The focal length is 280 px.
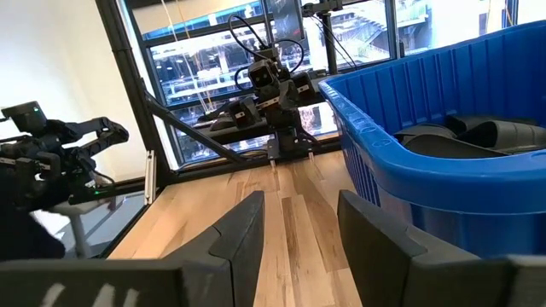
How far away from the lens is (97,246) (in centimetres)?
52.4

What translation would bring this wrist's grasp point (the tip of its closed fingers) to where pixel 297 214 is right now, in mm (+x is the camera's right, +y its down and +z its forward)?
(25, 88, 385)

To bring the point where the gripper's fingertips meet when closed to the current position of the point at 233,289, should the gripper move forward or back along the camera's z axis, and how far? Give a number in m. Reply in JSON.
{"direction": "back", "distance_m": 0.049}

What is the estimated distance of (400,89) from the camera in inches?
23.37

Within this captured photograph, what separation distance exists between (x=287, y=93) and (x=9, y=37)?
3208 mm

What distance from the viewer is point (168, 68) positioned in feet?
11.028

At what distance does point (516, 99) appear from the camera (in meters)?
0.592

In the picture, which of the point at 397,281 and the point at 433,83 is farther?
the point at 433,83

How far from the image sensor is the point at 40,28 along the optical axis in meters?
2.729

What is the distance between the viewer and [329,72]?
1.551m

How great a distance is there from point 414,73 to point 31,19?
3568mm

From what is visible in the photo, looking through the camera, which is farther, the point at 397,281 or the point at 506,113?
the point at 506,113

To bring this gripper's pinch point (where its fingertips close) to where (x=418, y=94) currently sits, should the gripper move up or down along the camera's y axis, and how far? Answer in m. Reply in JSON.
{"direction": "up", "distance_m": 0.149}

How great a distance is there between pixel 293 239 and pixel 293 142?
38.2 centimetres

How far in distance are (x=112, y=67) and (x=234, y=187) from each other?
299.3 cm

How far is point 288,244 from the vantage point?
417mm

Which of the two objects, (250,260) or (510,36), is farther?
(510,36)

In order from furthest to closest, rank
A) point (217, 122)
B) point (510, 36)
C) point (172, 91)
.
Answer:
1. point (172, 91)
2. point (217, 122)
3. point (510, 36)

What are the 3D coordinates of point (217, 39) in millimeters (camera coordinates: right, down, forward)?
(-714, -1367, 3285)

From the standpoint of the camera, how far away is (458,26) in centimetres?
343.0

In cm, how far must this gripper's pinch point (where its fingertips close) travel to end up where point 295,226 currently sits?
36.5

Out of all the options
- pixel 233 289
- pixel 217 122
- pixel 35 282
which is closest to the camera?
pixel 35 282

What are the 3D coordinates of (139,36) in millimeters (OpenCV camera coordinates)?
(-1625, -1396, 3245)

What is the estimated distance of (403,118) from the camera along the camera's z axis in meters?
0.604

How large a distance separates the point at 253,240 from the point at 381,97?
1.911 feet

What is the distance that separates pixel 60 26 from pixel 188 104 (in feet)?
4.768

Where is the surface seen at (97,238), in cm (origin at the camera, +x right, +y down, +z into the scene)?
(-36.3, 17.0, 55.6)
